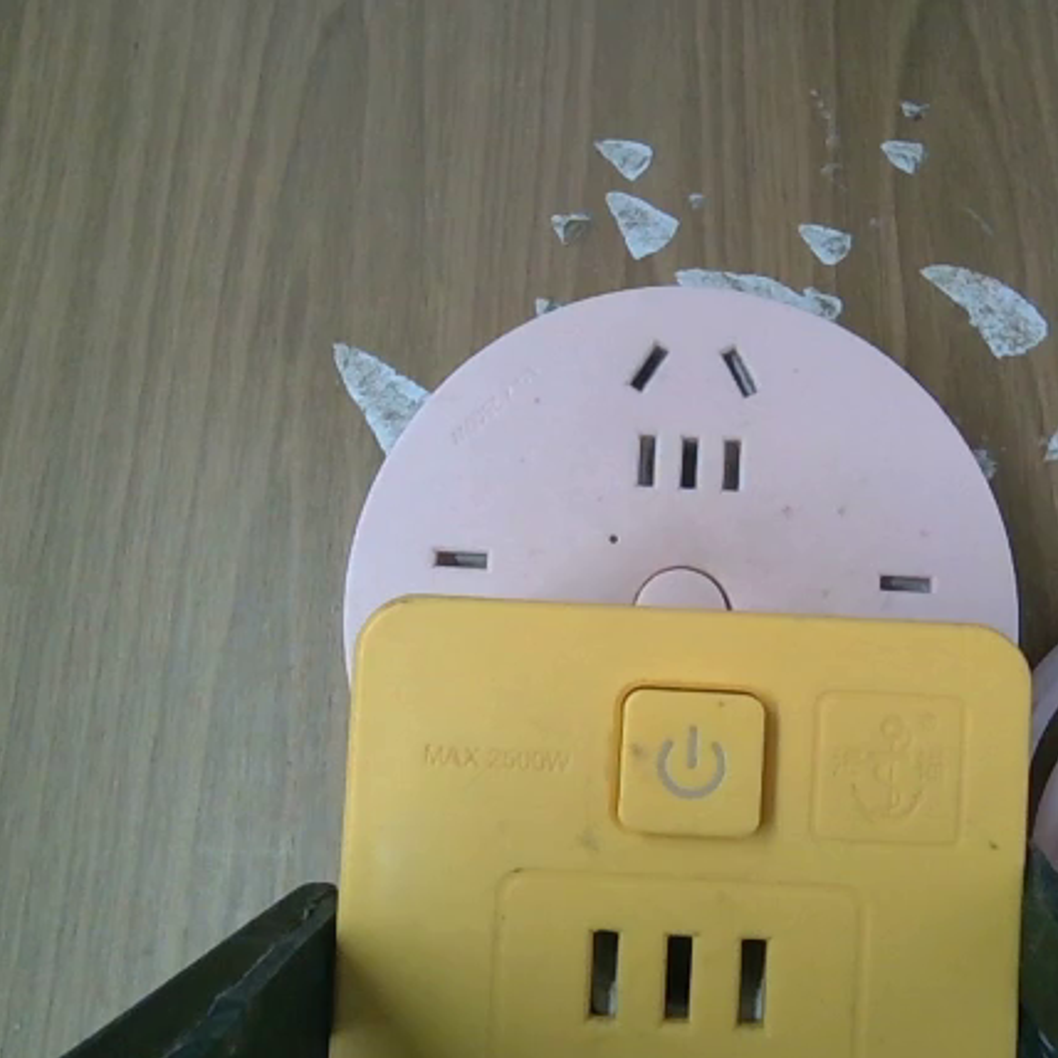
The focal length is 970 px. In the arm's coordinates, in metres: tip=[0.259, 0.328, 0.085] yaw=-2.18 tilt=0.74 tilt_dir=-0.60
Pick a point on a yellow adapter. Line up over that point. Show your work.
Yellow adapter: at (685, 866)
Spot straight below the gripper: (671, 929)
Error right in the image ≈ 0.001 m
Error up in the image ≈ 0.006 m
Image right, in the arm's axes = (cos(yaw), sin(yaw)) = (cos(-2.18), sin(-2.18)) = (-0.572, -0.820)
Image up, in the arm's axes = (-sin(yaw), cos(yaw)) = (0.820, -0.572)
Move = error right · image right + error up · image up = 0.001 · (-0.572, -0.820) + 0.006 · (0.820, -0.572) = (0.004, -0.004) m
Target = tip + move = (0.259, 0.328) + (0.004, -0.004) = (0.263, 0.324) m
Distance to move = √(0.004² + (-0.004)²) = 0.006 m
Lined up before the move (within 0.02 m)? 0.006 < 0.02, so yes
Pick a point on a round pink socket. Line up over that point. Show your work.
Round pink socket: at (685, 433)
Spot straight below the gripper: (671, 929)
Error right in the image ≈ 0.002 m
Error up in the image ≈ 0.069 m
Image right, in the arm's axes = (cos(yaw), sin(yaw)) = (cos(-2.18), sin(-2.18)) = (-0.572, -0.820)
Image up, in the arm's axes = (-sin(yaw), cos(yaw)) = (0.820, -0.572)
Move = error right · image right + error up · image up = 0.002 · (-0.572, -0.820) + 0.069 · (0.820, -0.572) = (0.055, -0.041) m
Target = tip + move = (0.259, 0.328) + (0.055, -0.041) = (0.314, 0.287) m
Distance to move = √(0.055² + (-0.041)²) = 0.069 m
Lined up before the move (within 0.02 m)? 0.069 ≥ 0.02, so no
